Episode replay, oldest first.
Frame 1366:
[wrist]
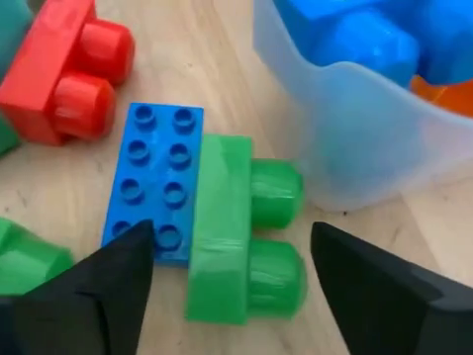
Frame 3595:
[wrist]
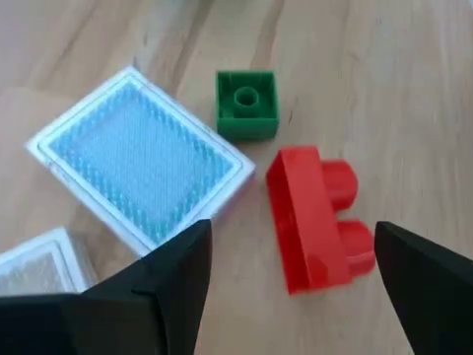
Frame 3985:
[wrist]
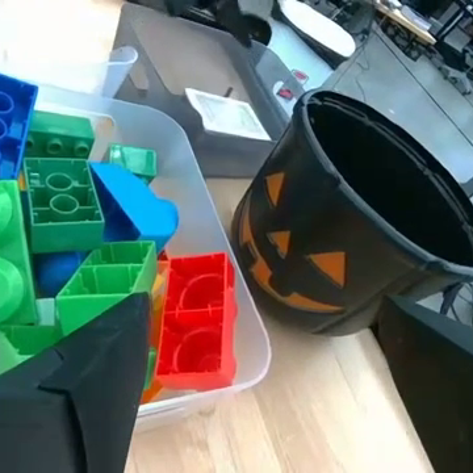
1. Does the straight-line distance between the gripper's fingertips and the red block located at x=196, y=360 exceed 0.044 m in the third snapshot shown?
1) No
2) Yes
2) Yes
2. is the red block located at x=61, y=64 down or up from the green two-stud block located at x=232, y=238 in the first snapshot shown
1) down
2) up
2) up
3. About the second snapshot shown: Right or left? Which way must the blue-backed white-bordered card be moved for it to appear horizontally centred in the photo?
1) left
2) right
2) right
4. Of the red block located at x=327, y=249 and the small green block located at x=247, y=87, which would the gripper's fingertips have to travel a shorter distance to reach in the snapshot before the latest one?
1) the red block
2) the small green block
1) the red block
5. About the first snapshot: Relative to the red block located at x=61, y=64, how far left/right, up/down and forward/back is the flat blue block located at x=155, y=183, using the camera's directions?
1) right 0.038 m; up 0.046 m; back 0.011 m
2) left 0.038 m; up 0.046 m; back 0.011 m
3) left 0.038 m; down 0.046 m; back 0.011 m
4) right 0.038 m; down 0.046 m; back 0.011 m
4) right 0.038 m; down 0.046 m; back 0.011 m
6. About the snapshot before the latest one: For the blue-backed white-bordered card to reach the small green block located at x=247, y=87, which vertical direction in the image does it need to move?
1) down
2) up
2) up
